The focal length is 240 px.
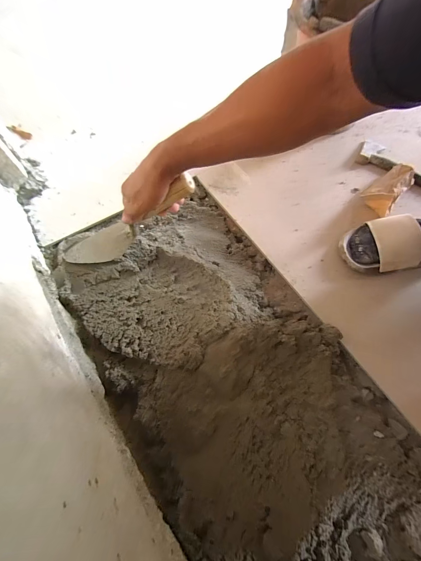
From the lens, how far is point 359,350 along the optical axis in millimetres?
422

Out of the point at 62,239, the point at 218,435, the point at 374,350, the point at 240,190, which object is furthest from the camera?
the point at 240,190

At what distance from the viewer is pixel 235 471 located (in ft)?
1.112

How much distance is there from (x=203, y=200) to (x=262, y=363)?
38.9cm

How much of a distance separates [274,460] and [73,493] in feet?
0.854

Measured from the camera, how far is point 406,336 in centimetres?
43.0

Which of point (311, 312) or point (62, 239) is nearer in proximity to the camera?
point (311, 312)

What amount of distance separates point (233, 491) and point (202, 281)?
313 millimetres

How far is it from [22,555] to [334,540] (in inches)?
15.83

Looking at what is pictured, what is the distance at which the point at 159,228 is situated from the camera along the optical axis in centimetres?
53.4

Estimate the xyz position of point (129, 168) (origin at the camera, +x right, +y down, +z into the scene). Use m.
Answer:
(-0.196, -0.271, 0.580)

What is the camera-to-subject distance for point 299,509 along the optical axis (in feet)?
1.019

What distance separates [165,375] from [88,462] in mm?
159

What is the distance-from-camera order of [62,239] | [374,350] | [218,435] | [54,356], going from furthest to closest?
[62,239] → [374,350] → [218,435] → [54,356]

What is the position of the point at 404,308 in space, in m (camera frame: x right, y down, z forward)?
(0.361, 0.053, 0.445)

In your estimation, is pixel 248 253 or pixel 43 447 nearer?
pixel 43 447

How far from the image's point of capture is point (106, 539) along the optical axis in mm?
186

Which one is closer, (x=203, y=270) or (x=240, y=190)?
(x=203, y=270)

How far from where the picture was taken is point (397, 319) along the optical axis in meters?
0.440

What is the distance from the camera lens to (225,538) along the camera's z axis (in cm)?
31.0

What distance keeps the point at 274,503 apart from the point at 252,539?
4.9cm

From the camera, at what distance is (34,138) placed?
0.620m

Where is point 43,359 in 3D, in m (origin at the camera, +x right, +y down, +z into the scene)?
(-0.175, 0.083, 0.251)
